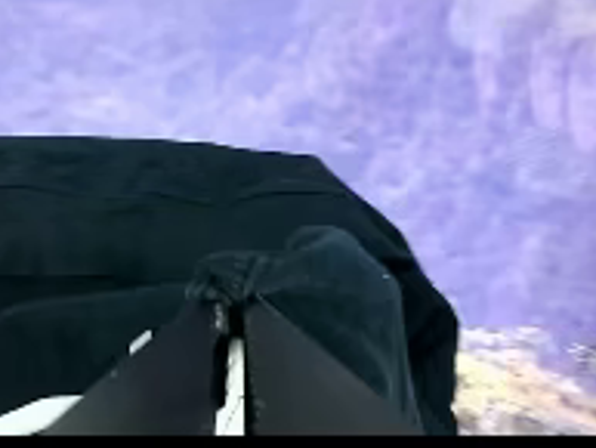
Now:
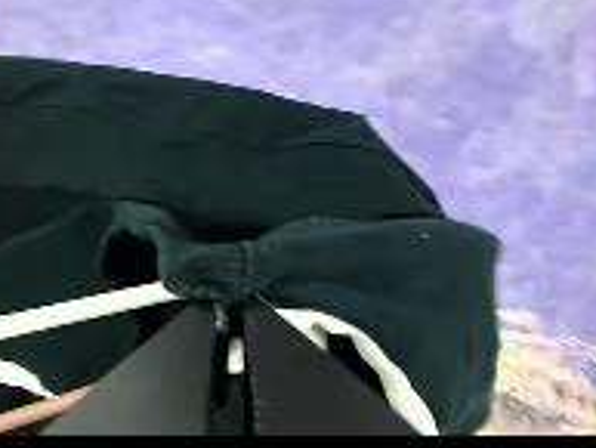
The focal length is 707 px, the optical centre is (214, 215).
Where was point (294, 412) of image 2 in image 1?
on the gripper
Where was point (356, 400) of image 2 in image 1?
on the gripper
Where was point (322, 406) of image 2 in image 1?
on the gripper
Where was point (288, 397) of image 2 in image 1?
on the gripper
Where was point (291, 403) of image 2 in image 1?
on the gripper
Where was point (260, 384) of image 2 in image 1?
on the gripper
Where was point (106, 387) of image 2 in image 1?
on the gripper
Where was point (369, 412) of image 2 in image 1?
on the gripper
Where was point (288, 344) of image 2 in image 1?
on the gripper
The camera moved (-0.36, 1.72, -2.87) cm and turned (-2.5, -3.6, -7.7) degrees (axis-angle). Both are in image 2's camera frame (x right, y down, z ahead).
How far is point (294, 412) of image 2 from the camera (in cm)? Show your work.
In image 1: it moves with the camera, so can't triangulate
Estimated depth ~ 12.9 cm
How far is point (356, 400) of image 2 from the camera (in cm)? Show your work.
In image 1: it moves with the camera, so can't triangulate
Estimated depth ~ 13.2 cm
